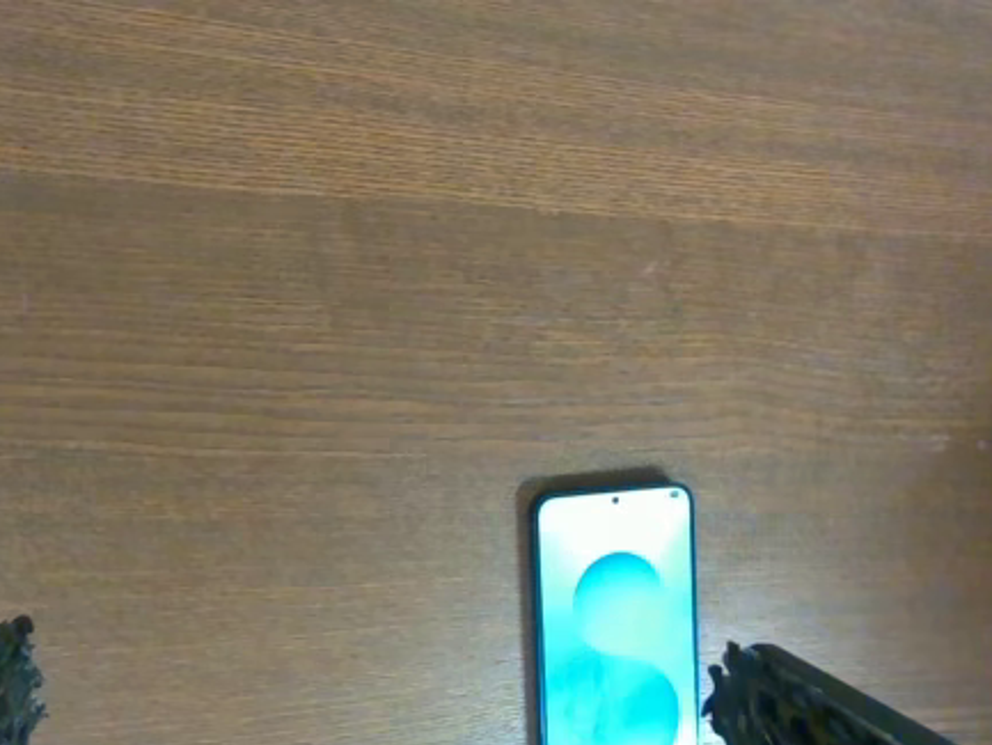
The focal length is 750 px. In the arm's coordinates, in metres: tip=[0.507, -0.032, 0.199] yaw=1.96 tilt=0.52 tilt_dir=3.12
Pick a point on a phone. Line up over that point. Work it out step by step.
Phone: pixel (610, 535)
Where the gripper would land: (272, 506)
Gap right in the picture: about 0.144 m
Gap up in the picture: about -0.013 m
Picture right, in the arm's axes = (cos(yaw), sin(yaw)) = (cos(1.96), sin(1.96)) = (-0.379, 0.925)
Picture up, in the arm's axes = (-sin(yaw), cos(yaw)) = (-0.925, -0.379)
Move = gap right * picture right + gap up * picture up = 0.144 * (-0.379, 0.925) + (-0.013) * (-0.925, -0.379) = (-0.043, 0.138) m
New position = tip + move = (0.507, -0.032) + (-0.043, 0.138) = (0.464, 0.106) m
Length of the move = sqrt((-0.043)^2 + 0.138^2) = 0.145 m
Lined up before moving (within 0.02 m)? 0.145 >= 0.02, so no
